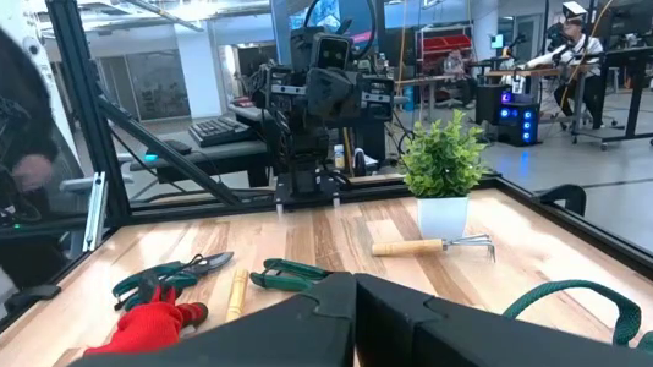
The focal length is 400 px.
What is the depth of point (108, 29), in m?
4.009
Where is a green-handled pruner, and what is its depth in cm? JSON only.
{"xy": [273, 280], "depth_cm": 47.9}
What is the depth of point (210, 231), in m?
0.688
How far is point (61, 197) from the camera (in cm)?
80.3
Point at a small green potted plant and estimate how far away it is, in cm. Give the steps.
Location: (442, 159)
Opposite edges: (407, 172), (480, 176)
Span in the image = sqrt((480 - 407)^2 + (176 - 172)^2) = 73 px
True span ≈ 9.2 cm
Depth = focal length * true span / span in the image = 400 * 9.2 / 73 = 50.4 cm
